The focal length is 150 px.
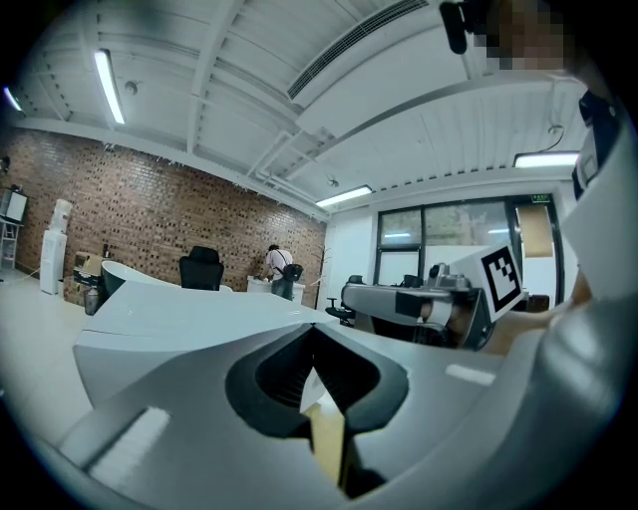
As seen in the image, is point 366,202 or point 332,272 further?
point 332,272

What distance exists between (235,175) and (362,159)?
228.8 centimetres

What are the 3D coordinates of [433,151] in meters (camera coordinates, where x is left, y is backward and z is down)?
(-1.674, -1.595, -1.475)

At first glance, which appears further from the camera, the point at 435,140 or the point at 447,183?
the point at 447,183

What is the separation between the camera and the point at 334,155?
214.6cm

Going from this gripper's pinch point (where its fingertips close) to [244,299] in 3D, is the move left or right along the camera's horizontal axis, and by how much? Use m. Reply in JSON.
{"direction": "left", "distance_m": 0.207}

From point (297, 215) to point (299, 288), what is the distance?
1691 millimetres

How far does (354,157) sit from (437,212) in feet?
6.142

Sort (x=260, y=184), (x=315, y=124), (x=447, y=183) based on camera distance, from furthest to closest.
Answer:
(x=260, y=184), (x=447, y=183), (x=315, y=124)

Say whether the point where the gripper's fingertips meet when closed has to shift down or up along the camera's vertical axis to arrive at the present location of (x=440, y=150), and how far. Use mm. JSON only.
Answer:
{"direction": "up", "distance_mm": 1527}

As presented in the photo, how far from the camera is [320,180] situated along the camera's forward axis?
2.886 meters

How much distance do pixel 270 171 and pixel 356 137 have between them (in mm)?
1877

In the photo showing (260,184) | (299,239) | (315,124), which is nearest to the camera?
(315,124)

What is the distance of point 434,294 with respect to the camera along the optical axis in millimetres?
111

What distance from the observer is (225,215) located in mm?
2409

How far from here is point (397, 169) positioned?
217.7cm

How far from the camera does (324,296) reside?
356.3 centimetres

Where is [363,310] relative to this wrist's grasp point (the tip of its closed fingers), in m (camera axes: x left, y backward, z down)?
(-0.036, -0.024, 0.000)

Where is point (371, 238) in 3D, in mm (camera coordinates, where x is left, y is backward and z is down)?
(-1168, -3104, -333)

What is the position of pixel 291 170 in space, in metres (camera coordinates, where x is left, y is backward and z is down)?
(0.462, -2.547, -1.537)

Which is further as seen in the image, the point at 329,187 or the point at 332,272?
the point at 332,272

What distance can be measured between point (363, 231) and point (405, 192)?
1196 millimetres

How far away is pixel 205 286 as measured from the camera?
1.428m

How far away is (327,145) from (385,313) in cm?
236.8

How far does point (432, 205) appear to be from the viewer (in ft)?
8.031

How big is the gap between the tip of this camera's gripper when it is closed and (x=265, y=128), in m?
2.458

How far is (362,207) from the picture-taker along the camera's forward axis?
3.398 m
